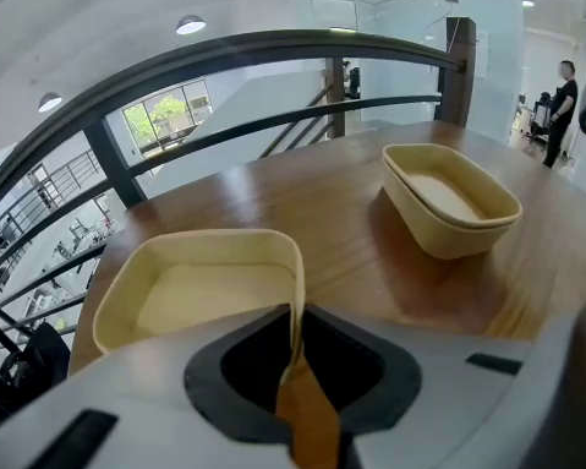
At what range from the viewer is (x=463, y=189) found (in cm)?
18.8

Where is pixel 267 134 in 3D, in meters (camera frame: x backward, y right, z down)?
(-1.892, -0.297, -1.135)

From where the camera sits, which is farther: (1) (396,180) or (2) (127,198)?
(2) (127,198)

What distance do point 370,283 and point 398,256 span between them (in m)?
0.04

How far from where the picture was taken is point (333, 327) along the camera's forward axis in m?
0.08

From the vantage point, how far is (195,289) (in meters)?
0.17

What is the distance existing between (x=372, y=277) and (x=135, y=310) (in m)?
0.23

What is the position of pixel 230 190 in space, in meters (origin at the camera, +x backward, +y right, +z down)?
(-0.308, -0.110, -0.076)

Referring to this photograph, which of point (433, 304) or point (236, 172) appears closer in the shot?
point (433, 304)

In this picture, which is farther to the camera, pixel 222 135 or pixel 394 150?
pixel 222 135

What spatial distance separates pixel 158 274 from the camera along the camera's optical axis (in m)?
0.17

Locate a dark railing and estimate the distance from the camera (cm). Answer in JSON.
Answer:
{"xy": [273, 49], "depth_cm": 32.8}

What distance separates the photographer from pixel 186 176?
179.2 centimetres

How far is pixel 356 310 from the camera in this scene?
0.14 m

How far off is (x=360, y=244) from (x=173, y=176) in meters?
2.15

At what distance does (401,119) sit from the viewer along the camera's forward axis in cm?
288.1

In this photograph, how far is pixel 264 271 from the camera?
16.4cm

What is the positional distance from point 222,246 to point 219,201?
0.503ft
